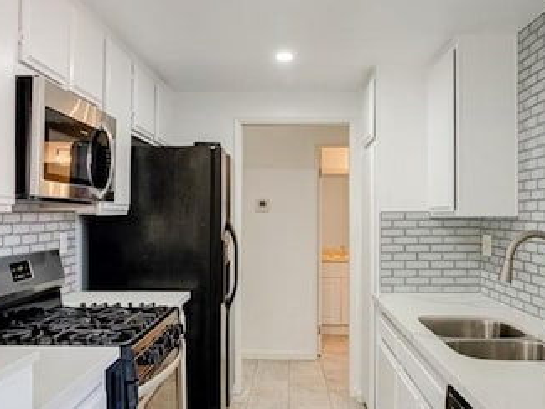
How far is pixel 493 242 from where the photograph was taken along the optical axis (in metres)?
3.09

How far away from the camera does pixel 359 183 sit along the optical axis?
4175 mm

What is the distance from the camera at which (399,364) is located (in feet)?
8.33

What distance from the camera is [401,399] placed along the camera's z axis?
2.49 m

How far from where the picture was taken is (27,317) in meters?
2.32

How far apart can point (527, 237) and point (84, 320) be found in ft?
5.82

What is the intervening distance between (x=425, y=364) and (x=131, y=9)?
195 centimetres

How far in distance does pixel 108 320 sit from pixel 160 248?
3.26 feet

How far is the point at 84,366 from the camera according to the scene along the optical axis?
157 centimetres

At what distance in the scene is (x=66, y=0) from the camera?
2.26 meters

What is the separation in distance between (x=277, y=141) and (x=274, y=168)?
10.5 inches

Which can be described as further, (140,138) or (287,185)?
(287,185)

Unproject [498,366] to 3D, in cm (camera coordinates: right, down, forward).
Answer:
(69, 50, 168)

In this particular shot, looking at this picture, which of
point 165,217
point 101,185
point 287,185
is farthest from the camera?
point 287,185

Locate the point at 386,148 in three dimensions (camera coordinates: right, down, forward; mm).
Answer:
(695, -338, 3436)

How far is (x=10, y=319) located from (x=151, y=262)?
109cm

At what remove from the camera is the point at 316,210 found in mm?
5520

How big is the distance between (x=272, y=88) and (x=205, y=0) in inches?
68.2

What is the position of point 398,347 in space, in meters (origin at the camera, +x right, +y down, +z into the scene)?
(0.59, 0.67, 2.58)

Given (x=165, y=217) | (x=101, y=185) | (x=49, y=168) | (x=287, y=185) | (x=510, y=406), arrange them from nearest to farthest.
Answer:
1. (x=510, y=406)
2. (x=49, y=168)
3. (x=101, y=185)
4. (x=165, y=217)
5. (x=287, y=185)

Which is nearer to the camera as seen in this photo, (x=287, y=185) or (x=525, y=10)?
(x=525, y=10)

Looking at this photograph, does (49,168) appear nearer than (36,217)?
Yes

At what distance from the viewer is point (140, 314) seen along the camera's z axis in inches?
95.1
